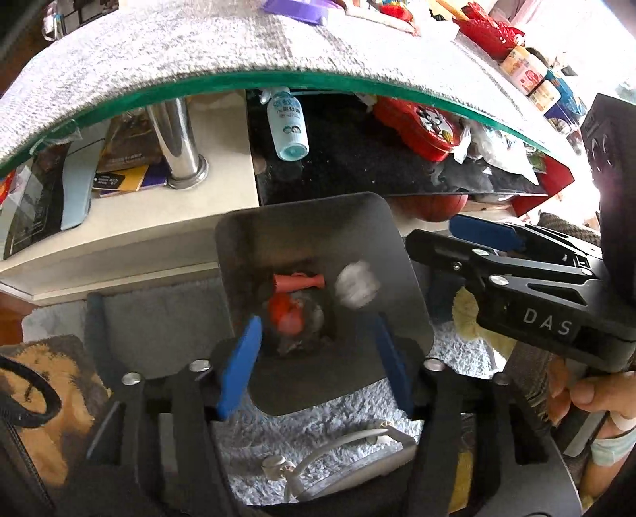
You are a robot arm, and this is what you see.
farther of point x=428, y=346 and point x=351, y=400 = point x=351, y=400
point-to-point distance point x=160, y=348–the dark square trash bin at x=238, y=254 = 29 centimeters
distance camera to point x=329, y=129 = 31 centimeters
